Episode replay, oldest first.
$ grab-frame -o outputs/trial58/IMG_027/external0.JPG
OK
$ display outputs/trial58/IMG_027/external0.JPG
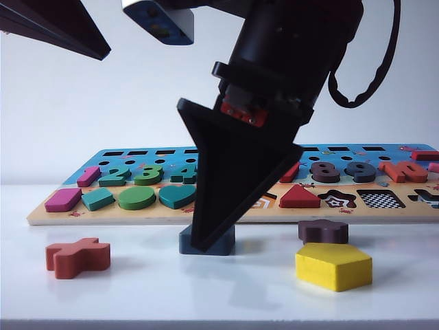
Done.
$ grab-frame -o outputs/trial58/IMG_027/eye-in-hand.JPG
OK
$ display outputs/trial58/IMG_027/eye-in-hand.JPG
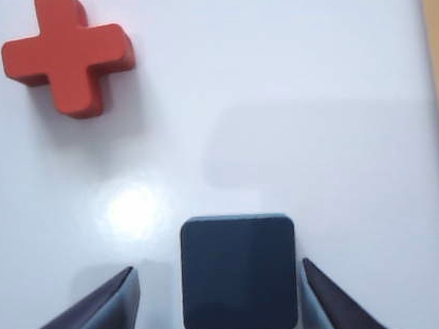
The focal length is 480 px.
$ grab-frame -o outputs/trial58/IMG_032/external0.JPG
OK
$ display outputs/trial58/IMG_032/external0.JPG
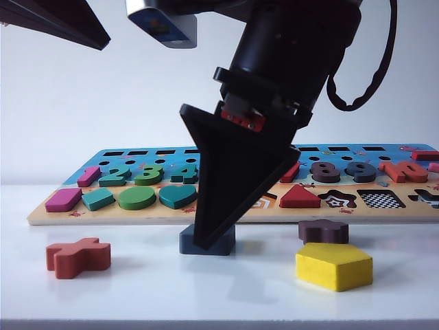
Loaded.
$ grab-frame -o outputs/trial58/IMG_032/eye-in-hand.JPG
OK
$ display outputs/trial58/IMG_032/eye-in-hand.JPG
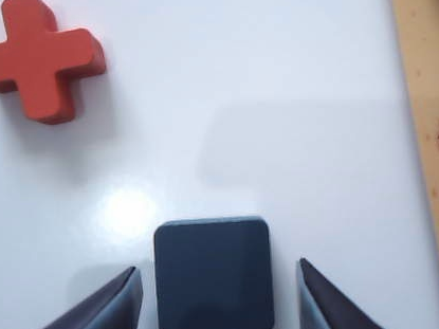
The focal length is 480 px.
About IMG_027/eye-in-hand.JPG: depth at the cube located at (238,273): 0.143 meters.
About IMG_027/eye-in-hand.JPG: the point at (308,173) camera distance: 0.155 meters.
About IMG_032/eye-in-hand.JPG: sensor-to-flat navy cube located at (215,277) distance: 0.142 meters.
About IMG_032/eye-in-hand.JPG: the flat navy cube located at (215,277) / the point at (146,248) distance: 0.028 meters.
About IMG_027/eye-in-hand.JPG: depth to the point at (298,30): 0.157 meters.
